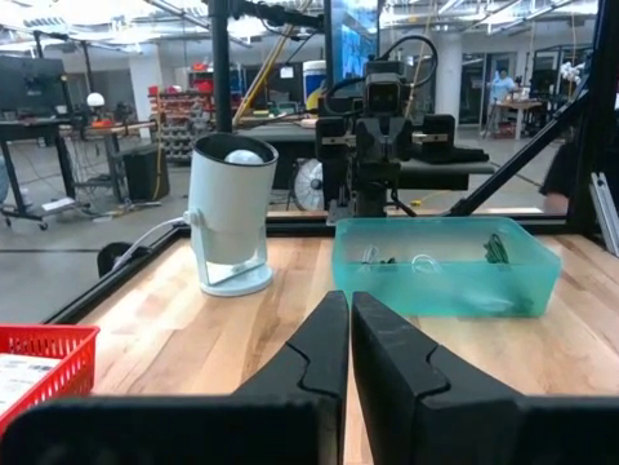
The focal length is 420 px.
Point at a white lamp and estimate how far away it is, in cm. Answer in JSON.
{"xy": [234, 159], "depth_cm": 63.7}
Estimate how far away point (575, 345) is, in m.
0.528
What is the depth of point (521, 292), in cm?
58.9
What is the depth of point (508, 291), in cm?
58.9
